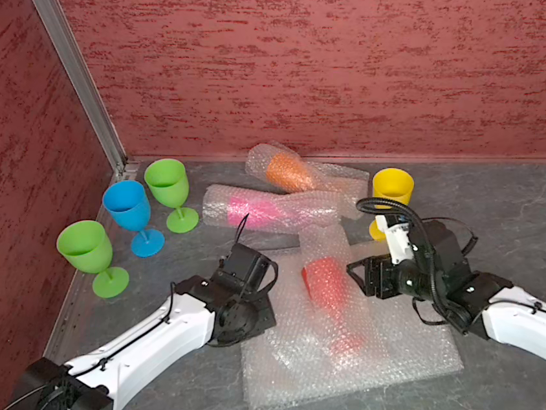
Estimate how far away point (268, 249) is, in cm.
106.1
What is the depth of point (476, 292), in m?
0.634
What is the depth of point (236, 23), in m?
0.956
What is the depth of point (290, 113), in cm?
115.1
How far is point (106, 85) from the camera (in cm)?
108.7
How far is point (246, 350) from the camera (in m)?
0.872
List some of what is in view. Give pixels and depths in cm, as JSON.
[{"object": "blue glass in bubble wrap", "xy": [123, 199], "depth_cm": 99.4}]
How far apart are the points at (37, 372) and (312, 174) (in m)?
0.731
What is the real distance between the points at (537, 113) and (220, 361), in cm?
92.9
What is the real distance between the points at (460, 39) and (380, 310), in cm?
58.7
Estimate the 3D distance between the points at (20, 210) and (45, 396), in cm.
53.6
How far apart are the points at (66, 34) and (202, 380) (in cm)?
75.1
